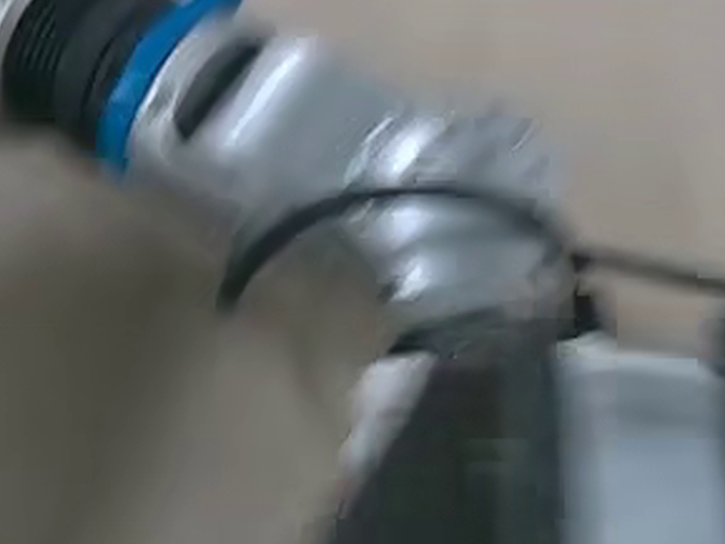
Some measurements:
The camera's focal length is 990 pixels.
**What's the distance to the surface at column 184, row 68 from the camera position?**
Relative to the camera, the surface at column 184, row 68 sits at a depth of 270 mm.

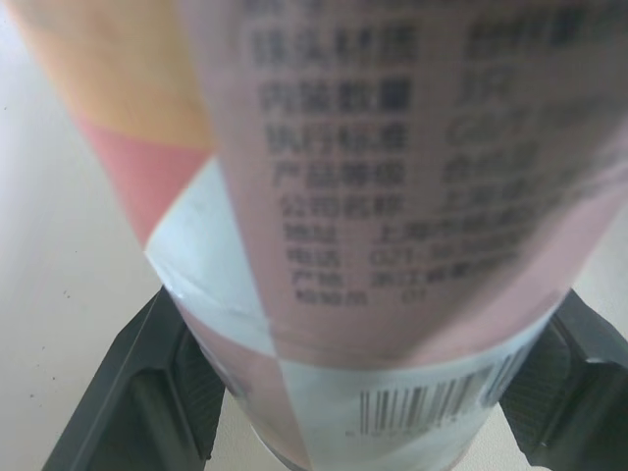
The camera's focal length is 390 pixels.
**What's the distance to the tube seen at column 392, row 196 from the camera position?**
Relative to the camera, the tube seen at column 392, row 196 sits at a depth of 41 mm.

